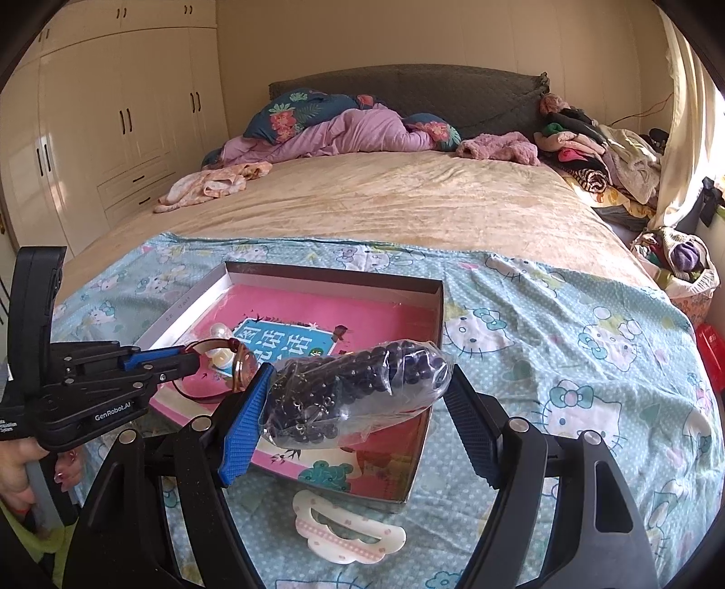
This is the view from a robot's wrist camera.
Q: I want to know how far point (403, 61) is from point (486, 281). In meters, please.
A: 2.091
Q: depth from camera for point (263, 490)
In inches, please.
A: 6.4
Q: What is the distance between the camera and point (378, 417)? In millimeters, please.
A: 92
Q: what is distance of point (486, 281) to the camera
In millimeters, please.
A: 337
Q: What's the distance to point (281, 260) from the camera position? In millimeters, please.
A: 429
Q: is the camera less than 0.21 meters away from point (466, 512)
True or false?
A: true
